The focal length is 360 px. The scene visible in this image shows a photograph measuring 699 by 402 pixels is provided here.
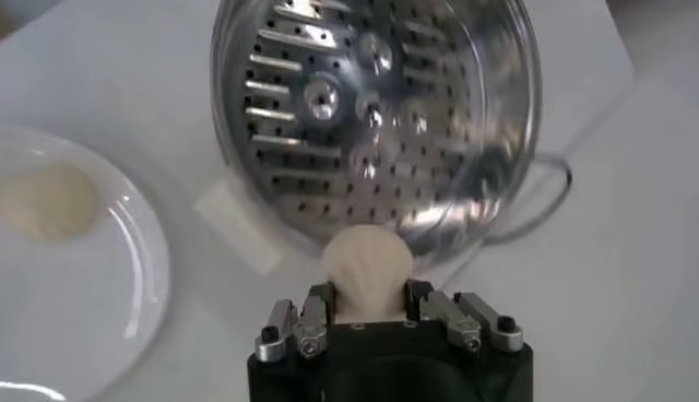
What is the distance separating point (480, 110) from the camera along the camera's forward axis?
375 mm

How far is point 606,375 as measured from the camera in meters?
0.761

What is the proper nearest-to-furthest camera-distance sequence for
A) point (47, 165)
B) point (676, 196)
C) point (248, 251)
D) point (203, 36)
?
point (248, 251), point (47, 165), point (203, 36), point (676, 196)

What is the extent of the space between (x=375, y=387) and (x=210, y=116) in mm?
409

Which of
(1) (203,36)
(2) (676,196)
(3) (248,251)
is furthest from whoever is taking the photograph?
(2) (676,196)

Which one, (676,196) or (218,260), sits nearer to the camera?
(218,260)

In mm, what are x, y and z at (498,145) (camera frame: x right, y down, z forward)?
(150, -63, 369)

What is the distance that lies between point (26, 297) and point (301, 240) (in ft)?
1.126

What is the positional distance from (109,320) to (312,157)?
324 mm

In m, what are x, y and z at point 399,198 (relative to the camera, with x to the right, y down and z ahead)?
(0.048, -0.009, 0.369)

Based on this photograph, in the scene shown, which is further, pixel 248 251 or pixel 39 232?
pixel 39 232

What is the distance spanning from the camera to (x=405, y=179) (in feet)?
1.209

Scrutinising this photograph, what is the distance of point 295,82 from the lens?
1.075 ft

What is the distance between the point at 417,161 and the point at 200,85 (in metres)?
0.283

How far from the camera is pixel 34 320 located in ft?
1.319

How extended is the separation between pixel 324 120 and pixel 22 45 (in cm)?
33.4

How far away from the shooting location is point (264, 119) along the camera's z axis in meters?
0.323

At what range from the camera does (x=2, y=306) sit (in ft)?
1.282

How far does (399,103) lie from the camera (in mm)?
358

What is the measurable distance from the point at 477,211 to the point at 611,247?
1.709 feet

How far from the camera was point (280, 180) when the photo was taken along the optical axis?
334mm

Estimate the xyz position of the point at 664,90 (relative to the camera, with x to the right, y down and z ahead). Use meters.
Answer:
(0.616, -0.231, 0.703)

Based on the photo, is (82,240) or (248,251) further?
(82,240)
